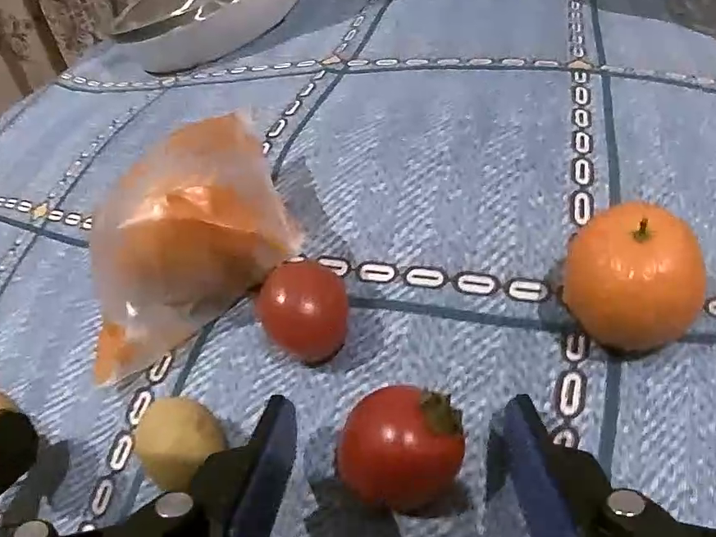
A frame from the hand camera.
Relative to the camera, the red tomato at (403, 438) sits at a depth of 105 millimetres.
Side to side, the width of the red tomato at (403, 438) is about 27 millimetres.
